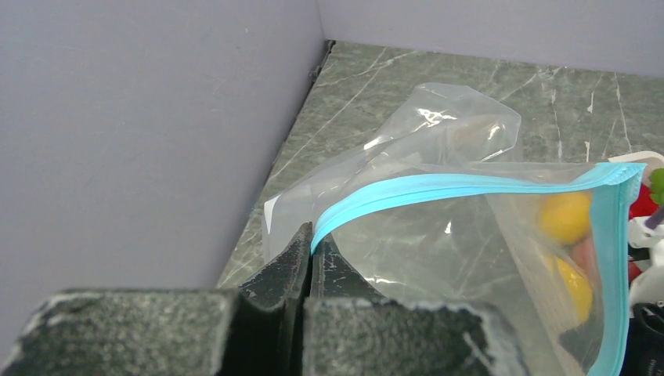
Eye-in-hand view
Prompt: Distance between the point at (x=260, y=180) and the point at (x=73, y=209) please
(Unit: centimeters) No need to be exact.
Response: about 32 centimeters

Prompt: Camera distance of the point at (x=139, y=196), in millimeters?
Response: about 401 millimeters

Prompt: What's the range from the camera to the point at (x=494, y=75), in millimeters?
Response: about 637 millimeters

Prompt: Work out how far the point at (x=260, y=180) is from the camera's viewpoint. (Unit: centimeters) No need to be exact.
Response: about 63 centimeters

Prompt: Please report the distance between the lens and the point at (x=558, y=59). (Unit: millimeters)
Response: about 614 millimeters

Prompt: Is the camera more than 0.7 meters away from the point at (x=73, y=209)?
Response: no

